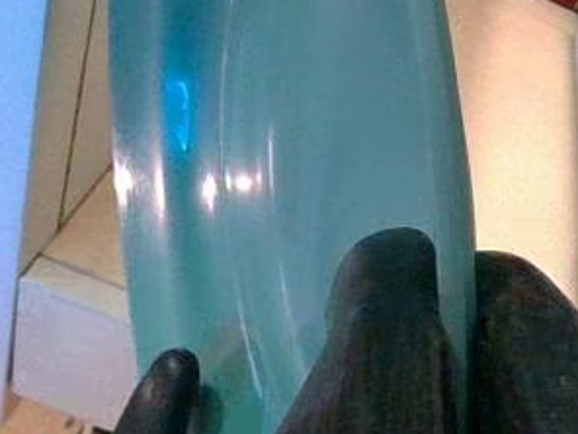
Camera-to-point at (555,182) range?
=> Around 56.9 centimeters
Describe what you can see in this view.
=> A smooth, translucent teal object fills the middle of the view, with bright reflections and curved ridges on its surface. Dark, rounded gripper fingers reach in from the bottom around it. Behind it are pale cream and beige surfaces, with a light blue strip along the left edge.
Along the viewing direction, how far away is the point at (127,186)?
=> Around 26.0 centimeters
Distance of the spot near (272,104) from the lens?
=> Around 18.1 centimeters
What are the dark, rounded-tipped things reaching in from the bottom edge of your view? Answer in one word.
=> Fingers
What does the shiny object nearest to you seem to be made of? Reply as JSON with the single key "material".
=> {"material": "plastic"}
